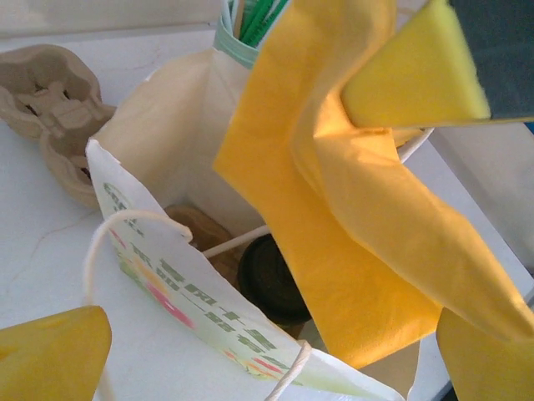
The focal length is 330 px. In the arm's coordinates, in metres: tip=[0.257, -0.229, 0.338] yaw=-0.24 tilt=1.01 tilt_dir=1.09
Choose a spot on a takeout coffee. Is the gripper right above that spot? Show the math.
Takeout coffee: at (271, 276)
Going straight down, the gripper lands at: (172, 369)
Offset right in the image: about 0.064 m
Offset up in the image: about 0.069 m
Image right, in the arm's axes = (cos(yaw), sin(yaw)) = (cos(-0.24), sin(-0.24)) = (0.971, -0.238)
Image up, in the arm's axes = (-sin(yaw), cos(yaw)) = (0.238, 0.971)
Move = offset right * image right + offset up * image up = 0.064 * (0.971, -0.238) + 0.069 * (0.238, 0.971) = (0.079, 0.052) m
Goal = tip + move = (0.257, -0.229) + (0.079, 0.052) = (0.336, -0.177) m
Length of the move = sqrt(0.079^2 + 0.052^2) = 0.095 m
Lined up (within 0.02 m)? 0.095 >= 0.02, so no
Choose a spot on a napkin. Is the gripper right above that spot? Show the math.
Napkin: at (367, 210)
Going straight down, the gripper lands at: (172, 369)
Offset right in the image: about 0.024 m
Offset up in the image: about 0.029 m
Image right, in the arm's axes = (cos(yaw), sin(yaw)) = (cos(-0.24), sin(-0.24)) = (0.971, -0.238)
Image up, in the arm's axes = (-sin(yaw), cos(yaw)) = (0.238, 0.971)
Move = offset right * image right + offset up * image up = 0.024 * (0.971, -0.238) + 0.029 * (0.238, 0.971) = (0.030, 0.022) m
Goal = tip + move = (0.257, -0.229) + (0.030, 0.022) = (0.287, -0.207) m
Length of the move = sqrt(0.030^2 + 0.022^2) = 0.037 m
Lined up (within 0.02 m)? 0.037 >= 0.02, so no
